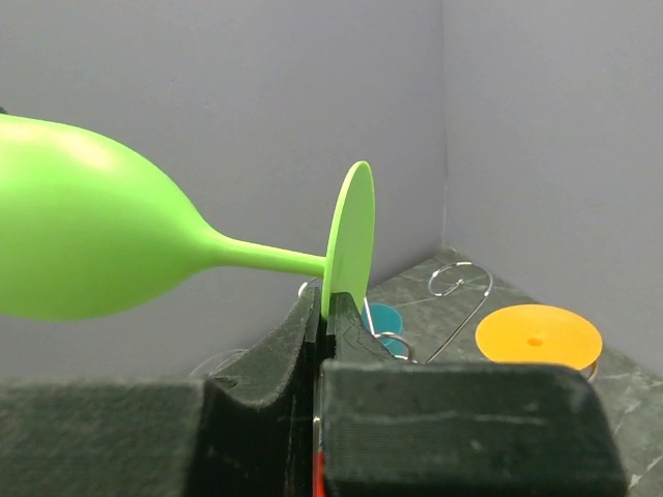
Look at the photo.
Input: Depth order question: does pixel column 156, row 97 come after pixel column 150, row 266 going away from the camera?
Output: yep
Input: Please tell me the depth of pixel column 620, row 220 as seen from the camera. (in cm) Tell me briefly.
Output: Depth: 60.0 centimeters.
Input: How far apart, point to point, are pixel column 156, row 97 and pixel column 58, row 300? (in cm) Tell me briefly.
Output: About 49.3 centimeters.
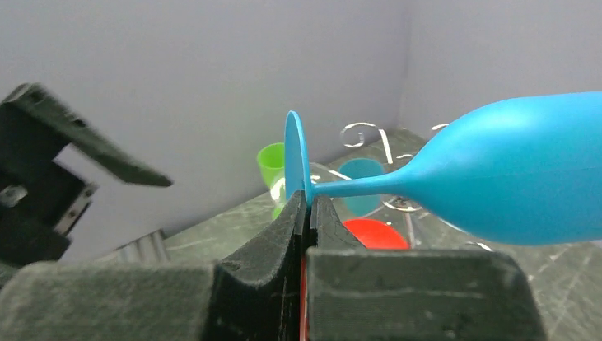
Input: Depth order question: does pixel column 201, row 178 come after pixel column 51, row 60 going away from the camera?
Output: yep
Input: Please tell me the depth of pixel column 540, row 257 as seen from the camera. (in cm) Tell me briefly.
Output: Depth: 65.2 centimeters.
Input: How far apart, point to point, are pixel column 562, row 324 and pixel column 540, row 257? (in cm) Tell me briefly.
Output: About 13.3 centimeters.
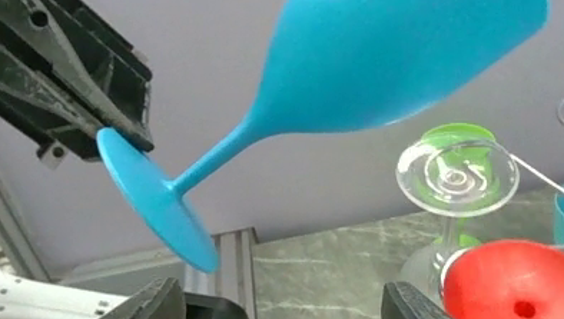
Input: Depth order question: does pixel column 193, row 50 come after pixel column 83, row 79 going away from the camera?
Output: yep
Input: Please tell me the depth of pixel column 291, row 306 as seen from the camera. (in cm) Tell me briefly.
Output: Depth: 74.6 centimeters.
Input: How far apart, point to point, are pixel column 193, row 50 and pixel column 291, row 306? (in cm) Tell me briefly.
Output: About 32.3 centimeters.
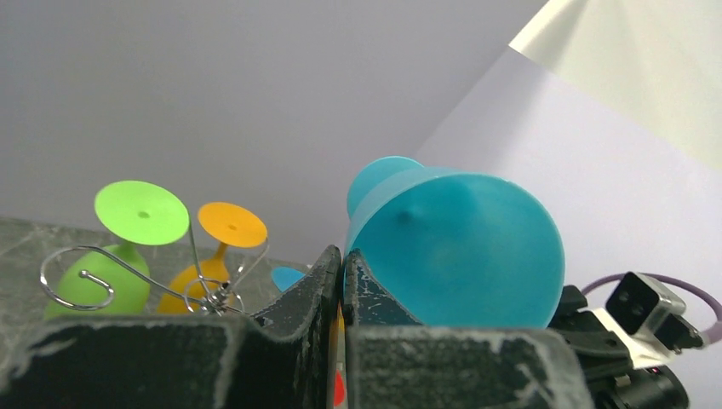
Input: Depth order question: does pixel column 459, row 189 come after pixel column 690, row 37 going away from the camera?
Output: nope
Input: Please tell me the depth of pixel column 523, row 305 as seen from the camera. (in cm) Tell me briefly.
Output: Depth: 14.9 centimeters.
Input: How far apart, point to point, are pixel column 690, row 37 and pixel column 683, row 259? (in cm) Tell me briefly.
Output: About 50.4 centimeters.
